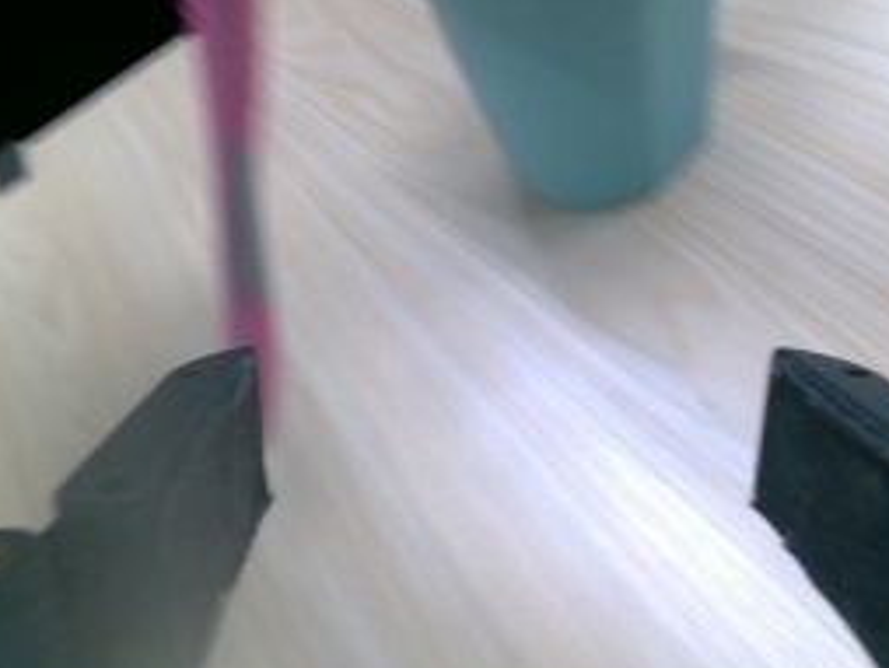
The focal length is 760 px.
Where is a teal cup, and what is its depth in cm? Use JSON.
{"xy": [572, 8], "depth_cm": 19.2}
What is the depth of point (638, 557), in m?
0.190
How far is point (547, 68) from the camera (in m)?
0.210
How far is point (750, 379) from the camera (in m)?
0.207
